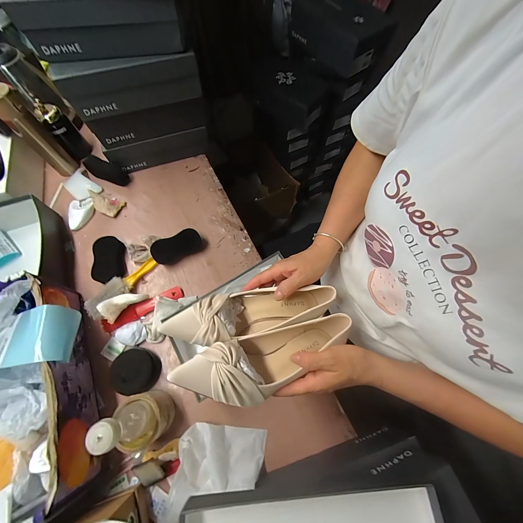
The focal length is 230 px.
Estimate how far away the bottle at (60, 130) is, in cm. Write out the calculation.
Edge pixels: (35, 99), (86, 157)
Physical size across the line of sight ≈ 23.0 cm
Apparent size = √((86 - 35)² + (157 - 99)²) = 77 px
Depth = focal length × physical size / apparent size = 230 × 23.0 / 77 = 68.7 cm
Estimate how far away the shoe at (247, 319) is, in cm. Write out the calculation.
Edge pixels: (159, 331), (334, 288)
Physical size across the line of sight ≈ 27.0 cm
Apparent size = √((334 - 159)² + (331 - 288)²) = 180 px
Depth = focal length × physical size / apparent size = 230 × 27.0 / 180 = 34.5 cm
